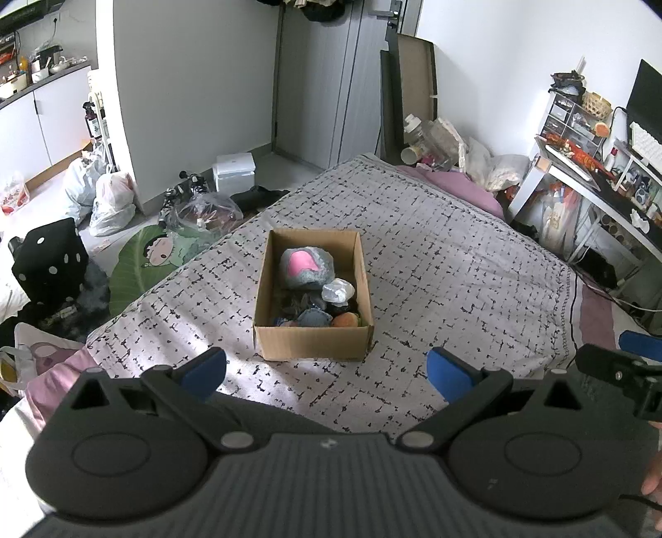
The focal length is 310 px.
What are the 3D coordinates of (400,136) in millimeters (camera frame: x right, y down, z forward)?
(245, -473, 944)

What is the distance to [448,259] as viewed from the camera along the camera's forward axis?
0.628 m

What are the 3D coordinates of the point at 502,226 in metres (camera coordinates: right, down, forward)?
(0.469, -0.133, 0.725)

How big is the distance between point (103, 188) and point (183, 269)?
38.79 inches

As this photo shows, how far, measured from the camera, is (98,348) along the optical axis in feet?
1.295

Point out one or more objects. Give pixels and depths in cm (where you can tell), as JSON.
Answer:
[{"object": "patterned bedspread", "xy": [447, 282], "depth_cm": 58.0}, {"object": "black dotted cube", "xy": [50, 259]}, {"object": "open cardboard box", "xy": [311, 342], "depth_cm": 39.8}, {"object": "grey-and-pink plush", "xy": [307, 267], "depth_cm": 47.5}, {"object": "white bin", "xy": [234, 170], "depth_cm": 139.1}]

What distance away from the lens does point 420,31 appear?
923mm

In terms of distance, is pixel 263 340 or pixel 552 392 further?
pixel 263 340

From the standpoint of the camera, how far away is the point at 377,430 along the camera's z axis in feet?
1.220

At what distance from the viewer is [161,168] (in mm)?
1260

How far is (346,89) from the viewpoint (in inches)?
51.36

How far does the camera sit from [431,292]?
55.5 cm

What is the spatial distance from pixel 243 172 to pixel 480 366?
132.7cm

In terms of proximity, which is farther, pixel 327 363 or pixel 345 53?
pixel 345 53

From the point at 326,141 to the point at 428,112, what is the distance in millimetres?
630

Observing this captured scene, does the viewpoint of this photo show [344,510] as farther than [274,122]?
No

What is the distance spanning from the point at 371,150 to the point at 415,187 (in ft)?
2.446

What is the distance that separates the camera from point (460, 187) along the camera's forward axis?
84.6 centimetres
